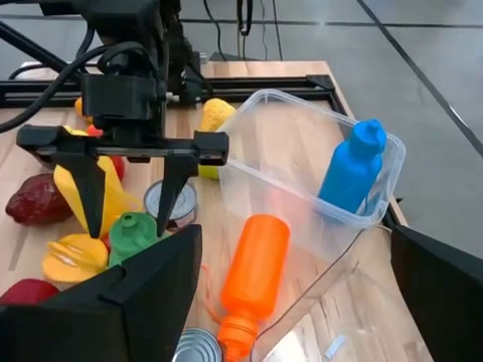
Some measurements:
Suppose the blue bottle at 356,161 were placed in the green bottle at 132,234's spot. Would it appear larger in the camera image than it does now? yes
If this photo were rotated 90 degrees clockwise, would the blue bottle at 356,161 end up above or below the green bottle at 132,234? below
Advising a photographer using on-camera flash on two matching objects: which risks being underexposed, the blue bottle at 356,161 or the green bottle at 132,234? the blue bottle
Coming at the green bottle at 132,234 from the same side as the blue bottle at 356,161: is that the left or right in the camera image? right
